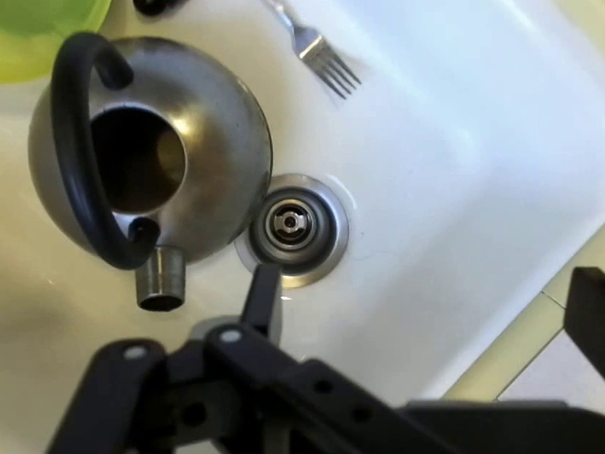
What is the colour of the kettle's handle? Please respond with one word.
Black
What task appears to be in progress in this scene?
Handling items in a sink
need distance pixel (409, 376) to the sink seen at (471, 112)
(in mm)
266 mm
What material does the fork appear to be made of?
Shiny metal
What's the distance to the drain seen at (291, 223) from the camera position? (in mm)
496 mm
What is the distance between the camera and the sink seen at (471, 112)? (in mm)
483 mm
